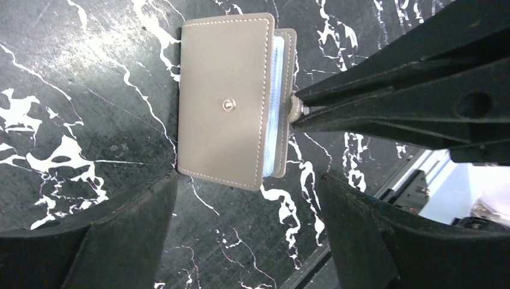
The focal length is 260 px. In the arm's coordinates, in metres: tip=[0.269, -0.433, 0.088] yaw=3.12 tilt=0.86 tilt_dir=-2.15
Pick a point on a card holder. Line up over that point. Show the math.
Card holder: at (238, 53)
Going straight down, the gripper lands at: (231, 170)
Error right in the image: about 0.005 m
Error up in the image: about 0.070 m
Image right, in the arm's axes = (cos(yaw), sin(yaw)) = (cos(3.12), sin(3.12)) = (-1.000, 0.022)
Image up, in the arm's axes = (-sin(yaw), cos(yaw)) = (-0.022, -1.000)
Move = error right * image right + error up * image up = 0.005 * (-1.000, 0.022) + 0.070 * (-0.022, -1.000) = (-0.007, -0.070) m
Target = tip + move = (0.269, -0.433) + (-0.007, -0.070) = (0.262, -0.503) m
Length of the move = sqrt((-0.007)^2 + (-0.070)^2) = 0.070 m
Already lined up (within 0.02 m)? 0.070 >= 0.02, so no
